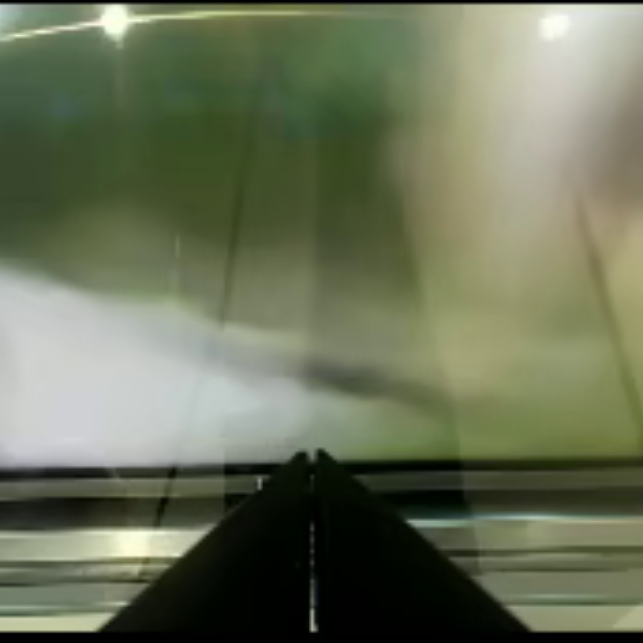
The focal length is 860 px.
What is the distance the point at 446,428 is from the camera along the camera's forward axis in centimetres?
30.3

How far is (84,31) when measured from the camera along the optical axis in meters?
0.18

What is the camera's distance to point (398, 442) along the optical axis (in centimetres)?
30.8

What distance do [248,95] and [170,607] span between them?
0.11 metres

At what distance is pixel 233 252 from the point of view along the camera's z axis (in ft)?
0.75

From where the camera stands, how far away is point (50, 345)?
25.4 centimetres

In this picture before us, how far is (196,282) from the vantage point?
0.24 metres

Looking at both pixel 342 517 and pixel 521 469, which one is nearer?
pixel 342 517

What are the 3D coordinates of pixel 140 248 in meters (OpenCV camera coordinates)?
(-0.048, -0.019, 0.225)

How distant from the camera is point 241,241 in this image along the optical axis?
0.23m

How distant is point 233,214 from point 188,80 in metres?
0.04

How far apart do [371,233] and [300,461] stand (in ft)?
0.22

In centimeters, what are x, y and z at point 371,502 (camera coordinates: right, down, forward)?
(1.0, 3.6, 17.0)

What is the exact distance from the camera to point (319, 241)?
22.8 cm

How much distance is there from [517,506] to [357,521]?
0.20 meters

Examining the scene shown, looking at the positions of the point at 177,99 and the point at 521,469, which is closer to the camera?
the point at 177,99

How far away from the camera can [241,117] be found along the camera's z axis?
0.20 m

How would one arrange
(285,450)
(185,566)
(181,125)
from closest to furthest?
1. (185,566)
2. (181,125)
3. (285,450)

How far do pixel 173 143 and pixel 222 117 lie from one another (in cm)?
1.4

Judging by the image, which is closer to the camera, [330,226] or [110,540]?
[330,226]

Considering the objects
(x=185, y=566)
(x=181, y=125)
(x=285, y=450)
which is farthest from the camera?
(x=285, y=450)

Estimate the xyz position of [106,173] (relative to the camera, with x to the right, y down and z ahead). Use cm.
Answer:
(-5.1, -3.5, 20.5)

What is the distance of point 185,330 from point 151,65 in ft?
0.30
